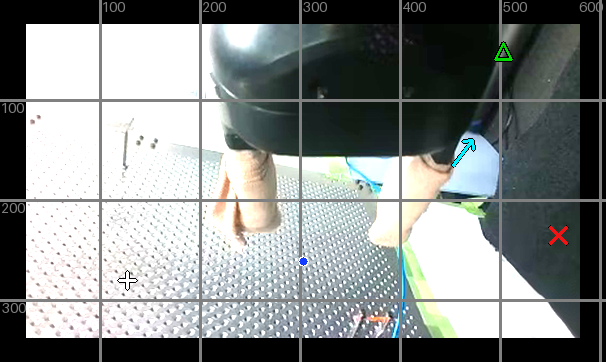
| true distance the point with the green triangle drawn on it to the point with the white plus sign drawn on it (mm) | 1308 |
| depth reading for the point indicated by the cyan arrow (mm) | 1382 |
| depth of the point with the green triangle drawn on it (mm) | 1307 |
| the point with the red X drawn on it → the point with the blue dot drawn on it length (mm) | 562 |
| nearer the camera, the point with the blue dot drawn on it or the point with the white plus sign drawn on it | point with the white plus sign drawn on it |
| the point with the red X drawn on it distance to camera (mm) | 843 |
